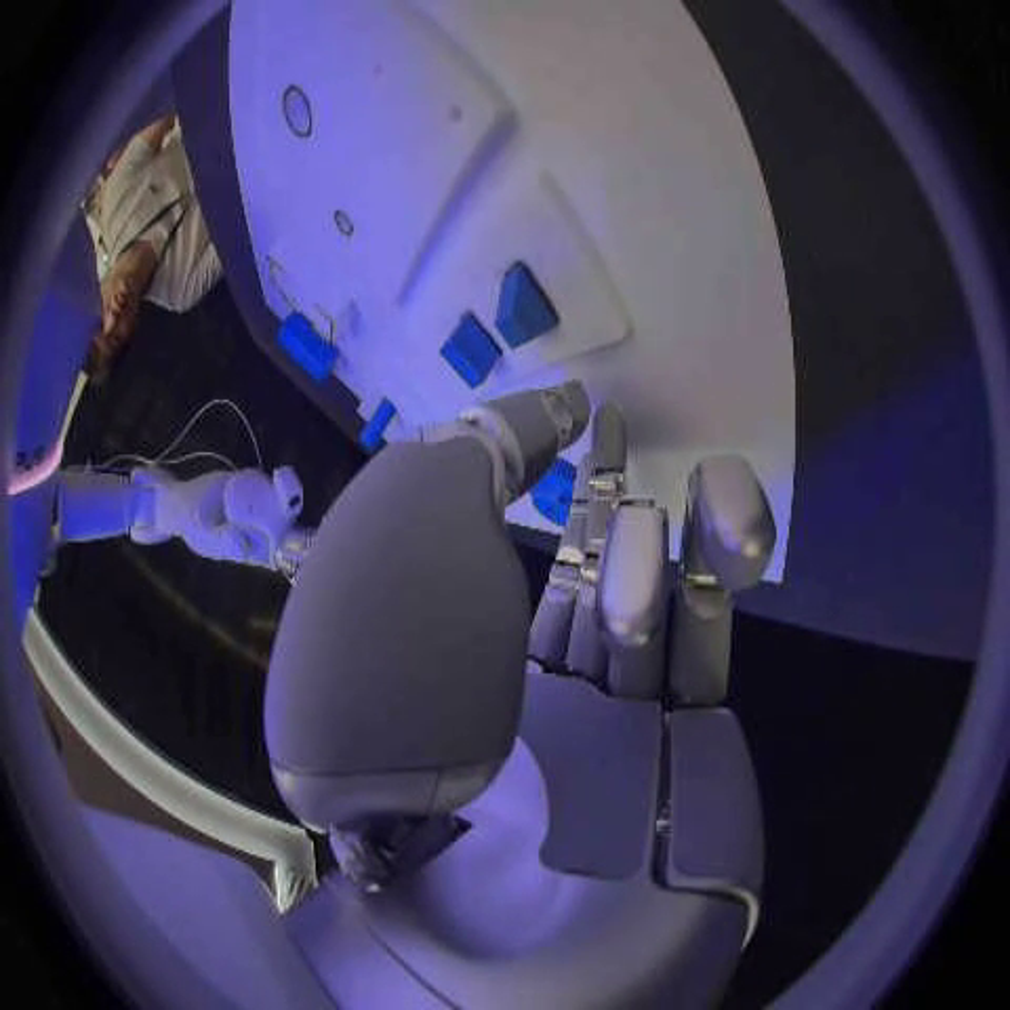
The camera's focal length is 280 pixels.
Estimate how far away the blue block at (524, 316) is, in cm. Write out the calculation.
Actual size ≈ 1.9 cm
Edges: (503, 283), (538, 336)
Size in the image = √((538 − 503)² + (336 − 283)²) = 64 px
Depth = focal length × actual size ÷ size in the image = 280 × 1.9 ÷ 64 = 8.3 cm
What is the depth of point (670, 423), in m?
0.110
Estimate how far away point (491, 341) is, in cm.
12.1
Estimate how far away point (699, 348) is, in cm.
7.9
